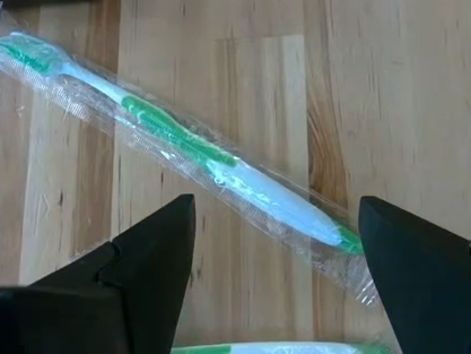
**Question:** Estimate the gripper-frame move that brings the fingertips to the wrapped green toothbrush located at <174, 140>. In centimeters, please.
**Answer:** left: 4.0, up: 0.6, forward: 5.5

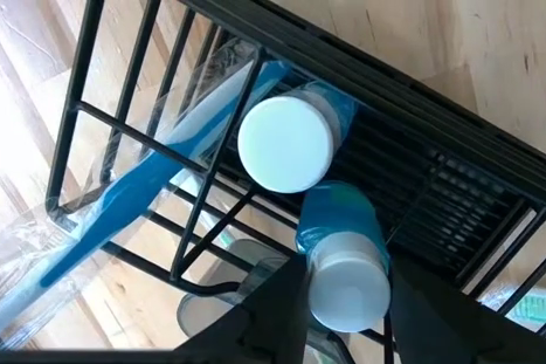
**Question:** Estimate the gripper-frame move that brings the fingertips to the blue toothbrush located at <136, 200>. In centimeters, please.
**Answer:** left: 5.7, up: 2.4, back: 0.1

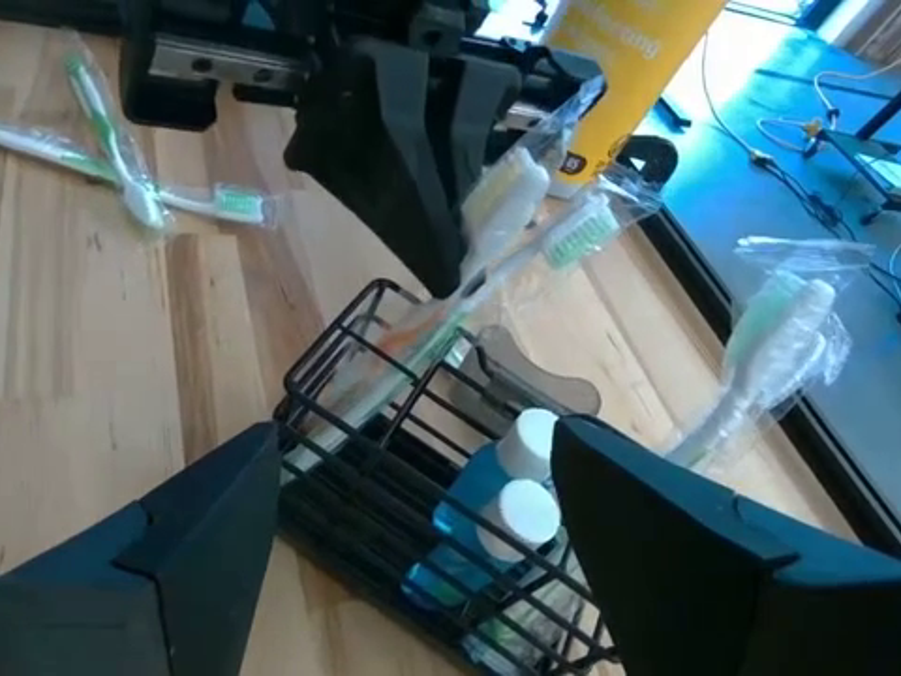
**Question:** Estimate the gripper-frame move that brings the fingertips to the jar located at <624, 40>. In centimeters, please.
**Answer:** right: 16.8, up: 10.2, forward: 37.2

